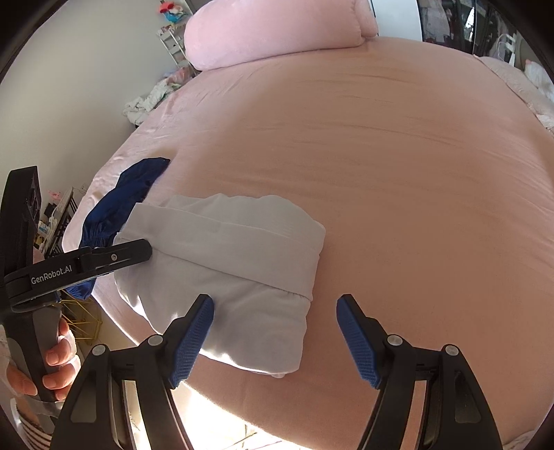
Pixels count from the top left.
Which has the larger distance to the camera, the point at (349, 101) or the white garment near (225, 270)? point at (349, 101)
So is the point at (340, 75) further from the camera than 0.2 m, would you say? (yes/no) Yes.
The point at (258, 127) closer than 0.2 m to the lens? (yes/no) No.
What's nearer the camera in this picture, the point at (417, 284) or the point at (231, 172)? point at (417, 284)
